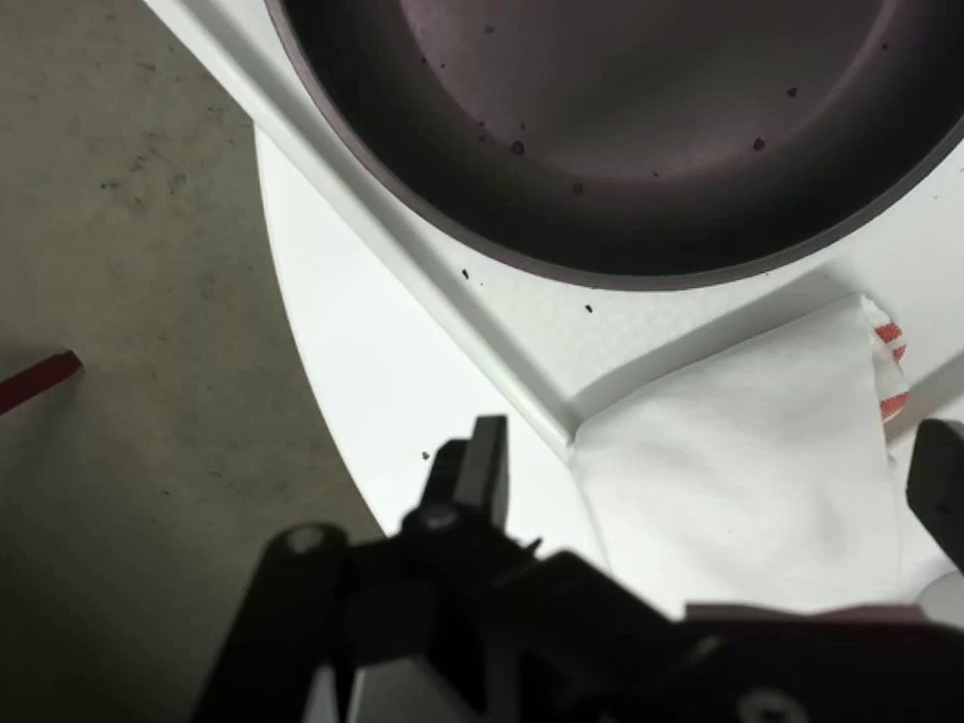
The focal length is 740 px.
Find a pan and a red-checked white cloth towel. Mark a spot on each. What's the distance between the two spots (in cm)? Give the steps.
Pan: at (645, 144), depth ≈ 35.2 cm
Red-checked white cloth towel: at (730, 465), depth ≈ 38.4 cm
Offset across the image ≈ 16.5 cm
Depth offset = 38.4 - 35.2 = 3.2 cm
Straight-line distance = √(offset across the image² + depth offset²) = √(16.5² + 3.2²) = 16.8 cm
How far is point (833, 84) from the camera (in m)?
0.342
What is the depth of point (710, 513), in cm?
39.1
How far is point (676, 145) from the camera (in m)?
0.352
